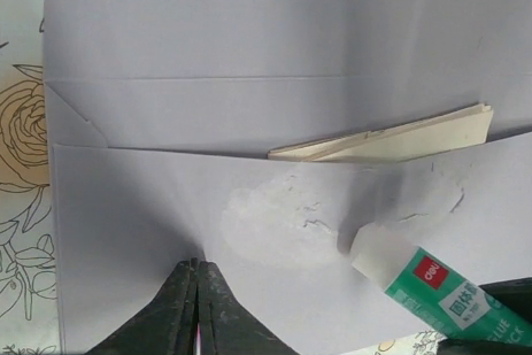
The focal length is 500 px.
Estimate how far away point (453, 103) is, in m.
0.170
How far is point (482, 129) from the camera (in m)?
0.180
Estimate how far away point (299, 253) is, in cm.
16.8
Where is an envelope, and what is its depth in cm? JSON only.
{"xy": [275, 38], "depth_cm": 13.3}
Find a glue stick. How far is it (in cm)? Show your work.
Position in the image: (416, 279)
Edges: (431, 327), (464, 279)
Span in pixels = sqrt((464 - 431)^2 + (327 - 279)^2) = 58 px
Physical span: about 1.8 cm
Distance = focal length * physical span / span in pixels = 500 * 1.8 / 58 = 15.5 cm
